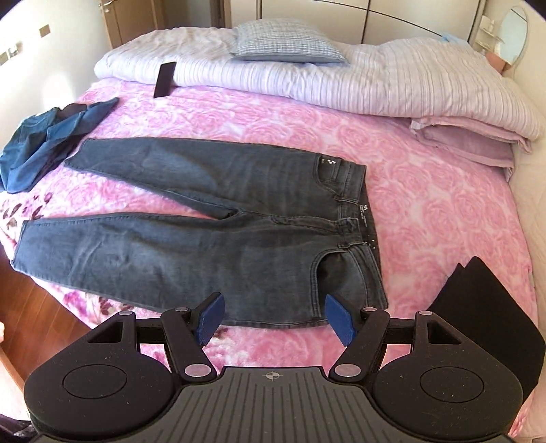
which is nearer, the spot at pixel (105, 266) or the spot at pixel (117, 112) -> spot at pixel (105, 266)
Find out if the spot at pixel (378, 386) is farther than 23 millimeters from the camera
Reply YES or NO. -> YES
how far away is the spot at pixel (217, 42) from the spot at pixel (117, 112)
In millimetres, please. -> 522
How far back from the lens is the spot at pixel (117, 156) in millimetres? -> 595
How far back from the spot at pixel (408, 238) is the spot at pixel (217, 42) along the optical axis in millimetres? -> 350
